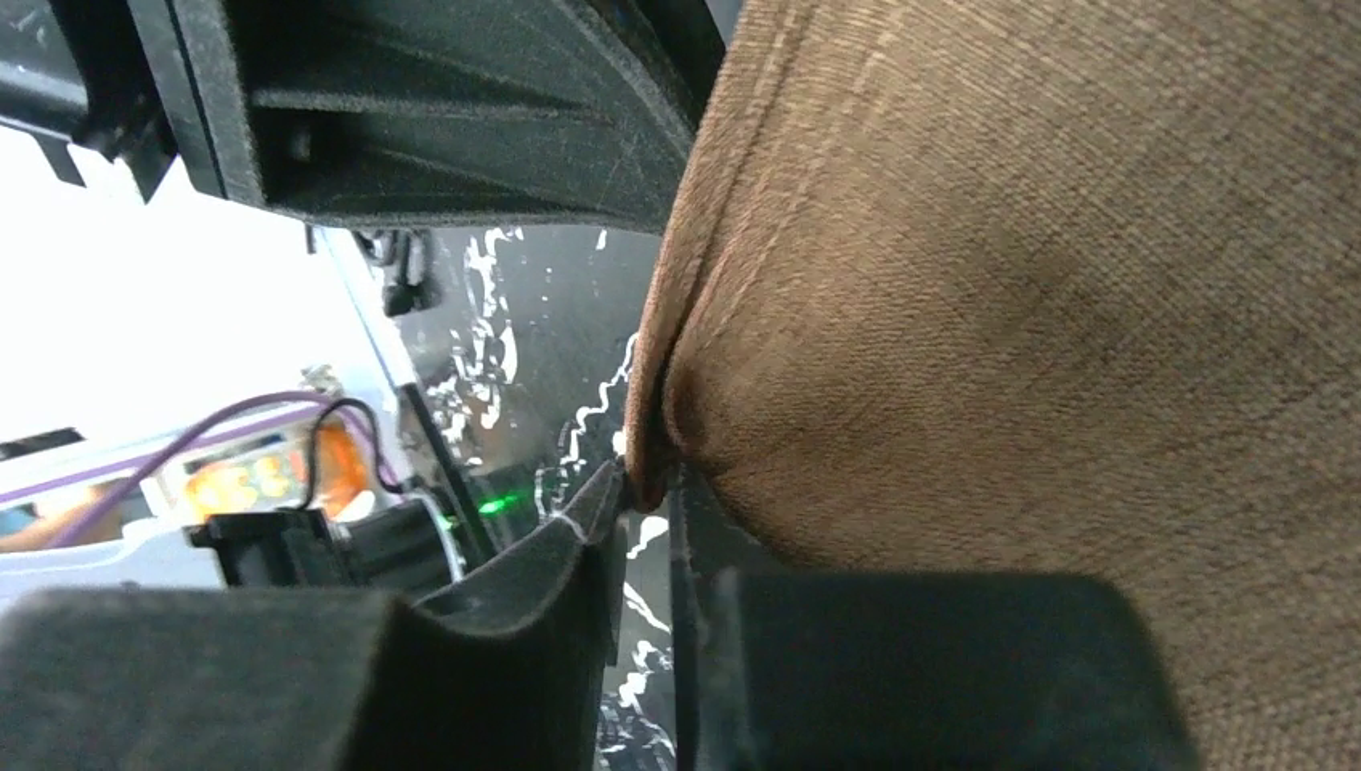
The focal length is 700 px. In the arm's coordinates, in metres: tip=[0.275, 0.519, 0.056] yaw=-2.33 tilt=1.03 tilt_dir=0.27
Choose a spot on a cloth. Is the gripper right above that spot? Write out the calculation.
Cloth: pixel (999, 360)
Spot straight below the gripper: (648, 473)
Error right in the image ≈ 0.058 m
Error up in the image ≈ 0.039 m
Image right, in the arm's axes = (cos(yaw), sin(yaw)) = (cos(-2.33), sin(-2.33)) = (-0.688, -0.725)
Image up, in the arm's axes = (-sin(yaw), cos(yaw)) = (0.725, -0.688)
Move = error right × image right + error up × image up = 0.058 × (-0.688, -0.725) + 0.039 × (0.725, -0.688) = (-0.012, -0.069) m
Target = tip + move = (0.275, 0.519) + (-0.012, -0.069) = (0.263, 0.450) m
Distance to move = √((-0.012)² + (-0.069)²) = 0.070 m
Lined up (within 0.02 m)? 0.070 ≥ 0.02, so no
